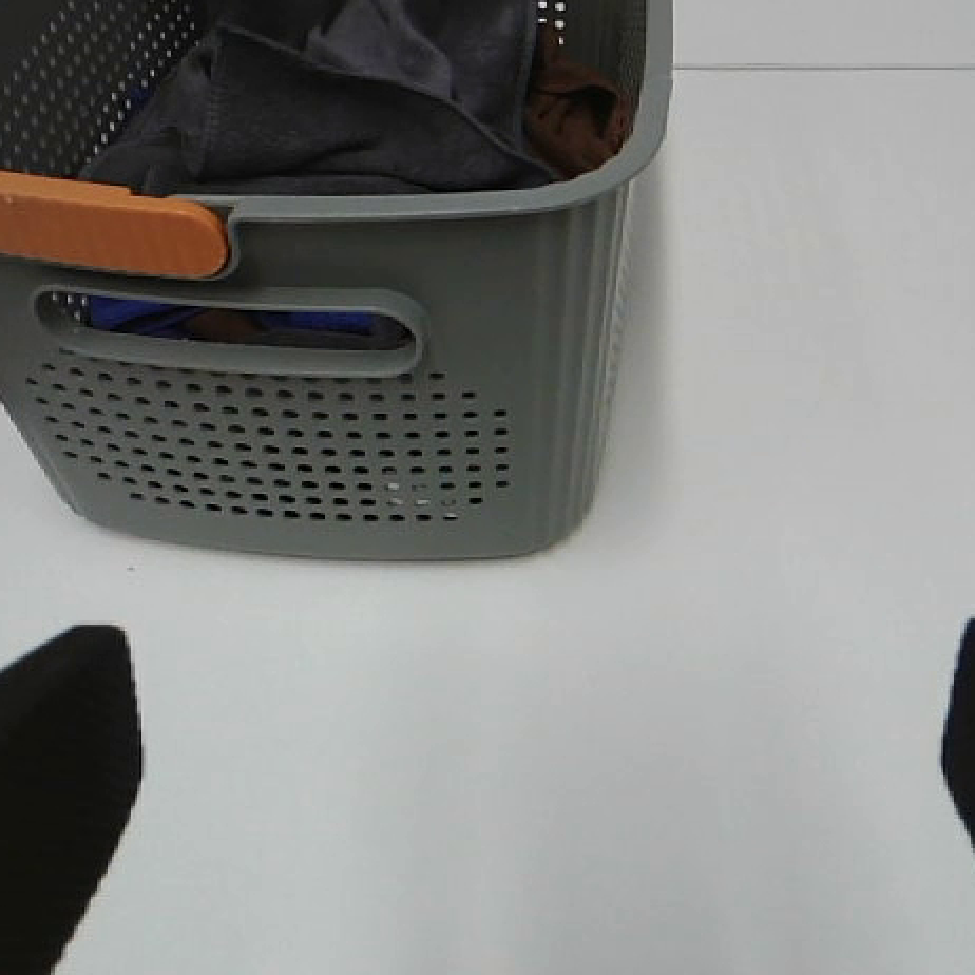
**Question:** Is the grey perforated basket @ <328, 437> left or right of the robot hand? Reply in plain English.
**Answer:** To grasp the grey perforated basket @ <328, 437>, the jaws have to slide left.

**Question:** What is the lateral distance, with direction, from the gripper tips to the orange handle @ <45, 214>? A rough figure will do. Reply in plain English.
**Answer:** Laterally, the orange handle @ <45, 214> lies away from the gripper tips by 5 inches to the left.

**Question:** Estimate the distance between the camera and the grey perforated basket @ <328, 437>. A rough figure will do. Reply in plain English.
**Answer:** The photo places the grey perforated basket @ <328, 437> at a depth of 14 inches.

